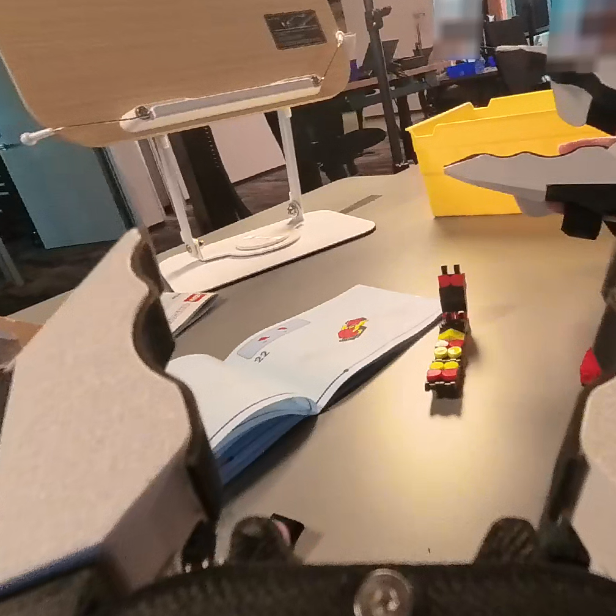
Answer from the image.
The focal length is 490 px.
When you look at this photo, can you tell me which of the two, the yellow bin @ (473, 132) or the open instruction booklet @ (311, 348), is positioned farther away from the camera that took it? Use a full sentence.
For the yellow bin @ (473, 132) versus the open instruction booklet @ (311, 348), the deeper object is the yellow bin.

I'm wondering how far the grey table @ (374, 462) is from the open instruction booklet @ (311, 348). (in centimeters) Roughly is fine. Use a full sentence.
In the real scene, the open instruction booklet @ (311, 348) and the grey table @ (374, 462) are separated by 11 cm, point to point.

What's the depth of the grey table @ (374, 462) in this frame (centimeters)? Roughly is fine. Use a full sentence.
As far as I can tell, the grey table @ (374, 462) is 23 cm from the camera.

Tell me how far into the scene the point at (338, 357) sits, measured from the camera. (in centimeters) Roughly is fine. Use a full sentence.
The point at (338, 357) is at a depth of 31 cm.

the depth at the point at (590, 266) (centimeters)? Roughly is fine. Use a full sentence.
In camera coordinates, the point at (590, 266) has a depth of 34 cm.

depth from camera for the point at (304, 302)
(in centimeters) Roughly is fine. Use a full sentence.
The point at (304, 302) lies at roughly 41 cm from the camera.

